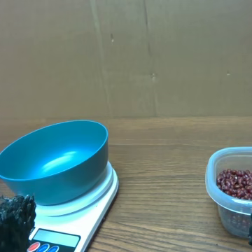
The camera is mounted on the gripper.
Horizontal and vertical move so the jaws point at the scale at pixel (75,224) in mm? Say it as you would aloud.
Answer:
Left: ninety-six millimetres, down: one hundred seventy-six millimetres
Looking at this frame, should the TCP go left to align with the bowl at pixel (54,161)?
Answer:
Yes
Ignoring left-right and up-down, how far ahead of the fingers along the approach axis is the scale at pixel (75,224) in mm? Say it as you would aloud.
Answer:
One hundred forty-eight millimetres
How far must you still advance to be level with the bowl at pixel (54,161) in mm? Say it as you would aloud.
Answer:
Two hundred seventy-two millimetres
